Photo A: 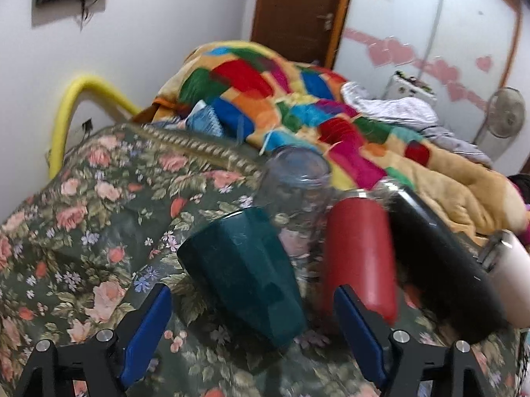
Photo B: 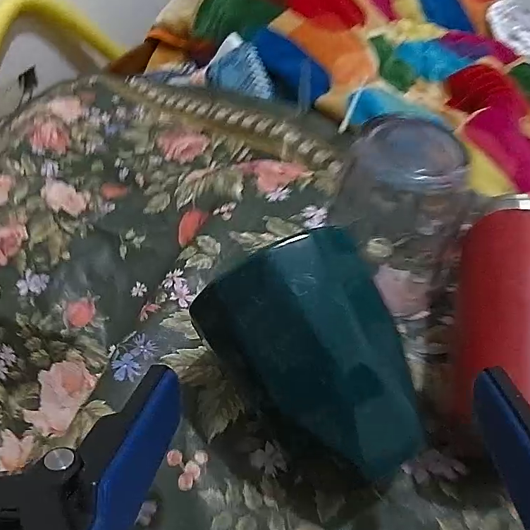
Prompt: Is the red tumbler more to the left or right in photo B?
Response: right

